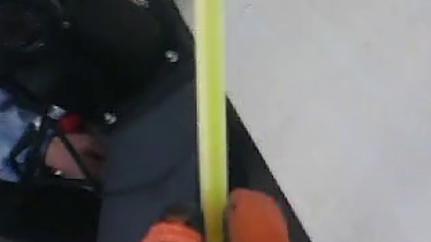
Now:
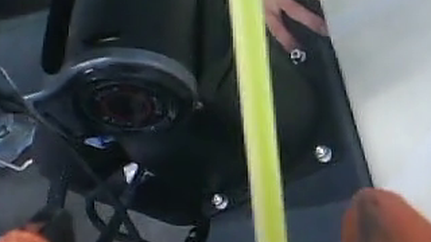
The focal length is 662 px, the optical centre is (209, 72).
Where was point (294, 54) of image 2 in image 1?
[139, 3]
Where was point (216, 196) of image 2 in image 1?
[106, 115]
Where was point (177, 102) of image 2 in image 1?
[49, 21]
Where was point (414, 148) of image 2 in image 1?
[232, 37]
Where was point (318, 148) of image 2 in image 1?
[167, 53]
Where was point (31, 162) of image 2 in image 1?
out of view
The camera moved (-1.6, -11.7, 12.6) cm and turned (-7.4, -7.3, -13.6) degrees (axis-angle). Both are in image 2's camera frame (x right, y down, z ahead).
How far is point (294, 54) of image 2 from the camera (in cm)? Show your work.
Match in image 1: (139, 3)
Lens distortion: small
Without the rotation = (139, 3) rotated by (7.4, 7.3, 13.6) degrees = (251, -89)
Parallax in y = -89 − 54 = -143 px
Pixels from centre = -89 − 72 = -161 px
Depth = (focal length × move down − pixels from centre × move ahead) ÷ parallax = (662 × (-11.7) − (-161) × 12.6) ÷ (-143) = (-7745.4 − (-2028.6)) ÷ (-143) = -5716.8 ÷ (-143) = 40.0 cm
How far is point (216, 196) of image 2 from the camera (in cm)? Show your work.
Match in image 1: (106, 115)
Lens distortion: small
Without the rotation = (106, 115) rotated by (7.4, 7.3, 13.6) degrees = (193, 15)
Parallax in y = 15 − 196 = -181 px
Pixels from centre = 15 − 72 = -57 px
Depth = (focal length × move down − pixels from centre × move ahead) ÷ parallax = (662 × (-11.7) − (-57) × 12.6) ÷ (-181) = (-7745.4 − (-718.2)) ÷ (-181) = -7027.2 ÷ (-181) = 38.8 cm
